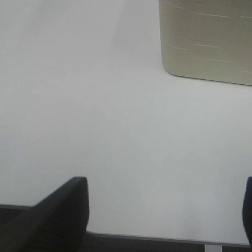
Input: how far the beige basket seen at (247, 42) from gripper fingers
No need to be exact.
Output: 28 cm.
